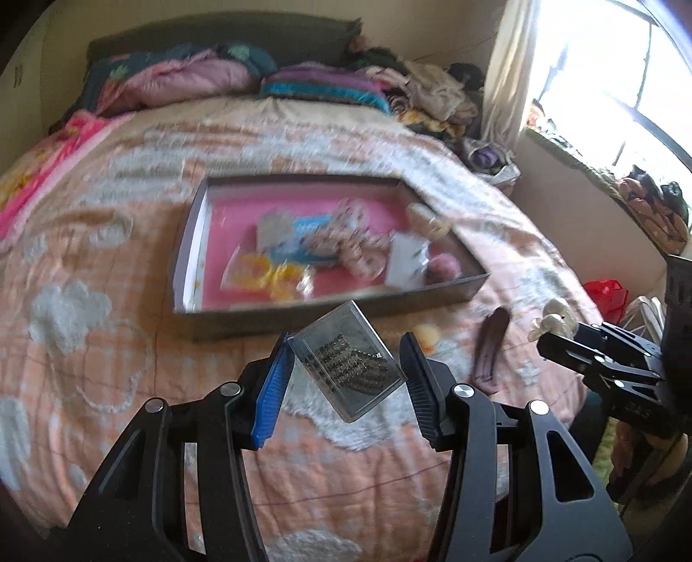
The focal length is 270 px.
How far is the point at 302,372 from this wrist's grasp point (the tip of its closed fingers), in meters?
0.083

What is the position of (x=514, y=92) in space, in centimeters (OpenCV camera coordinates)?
(115.1, -124.6, 121.3)

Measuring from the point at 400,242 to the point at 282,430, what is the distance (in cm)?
21.5

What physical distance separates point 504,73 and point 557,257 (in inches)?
65.54

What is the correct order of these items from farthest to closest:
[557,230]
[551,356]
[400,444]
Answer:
[557,230]
[400,444]
[551,356]

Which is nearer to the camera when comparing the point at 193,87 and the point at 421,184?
the point at 421,184

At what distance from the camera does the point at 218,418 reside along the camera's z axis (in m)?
0.061

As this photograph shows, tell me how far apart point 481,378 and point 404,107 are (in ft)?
5.510

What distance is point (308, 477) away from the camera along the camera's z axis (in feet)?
0.459

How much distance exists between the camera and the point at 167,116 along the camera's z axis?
26.78 inches

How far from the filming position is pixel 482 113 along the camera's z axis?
56.53 inches

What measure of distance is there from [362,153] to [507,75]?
1.655 m

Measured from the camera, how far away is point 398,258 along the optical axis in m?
0.272

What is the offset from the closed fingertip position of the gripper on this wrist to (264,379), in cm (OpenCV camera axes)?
(-2.7, 0.0, -4.9)

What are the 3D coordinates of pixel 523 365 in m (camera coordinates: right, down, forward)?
(0.197, 0.100, 0.233)

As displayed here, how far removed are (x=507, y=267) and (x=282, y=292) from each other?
1.057ft

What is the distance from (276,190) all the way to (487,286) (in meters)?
0.311

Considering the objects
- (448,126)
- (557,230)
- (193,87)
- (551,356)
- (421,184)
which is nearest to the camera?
(551,356)

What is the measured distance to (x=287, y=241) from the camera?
257mm

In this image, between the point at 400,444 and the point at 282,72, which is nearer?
the point at 400,444

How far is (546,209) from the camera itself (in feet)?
4.424

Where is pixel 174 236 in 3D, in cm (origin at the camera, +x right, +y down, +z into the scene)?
(-19.7, -4.5, 26.0)

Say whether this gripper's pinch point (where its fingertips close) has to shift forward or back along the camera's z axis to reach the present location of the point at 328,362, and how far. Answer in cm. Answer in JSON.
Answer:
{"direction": "back", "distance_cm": 3.3}

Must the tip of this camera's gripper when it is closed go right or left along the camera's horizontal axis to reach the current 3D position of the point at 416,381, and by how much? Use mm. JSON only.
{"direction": "right", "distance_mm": 26}

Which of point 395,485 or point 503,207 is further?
point 503,207

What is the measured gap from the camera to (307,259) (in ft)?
0.852

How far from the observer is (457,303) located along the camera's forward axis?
0.278m
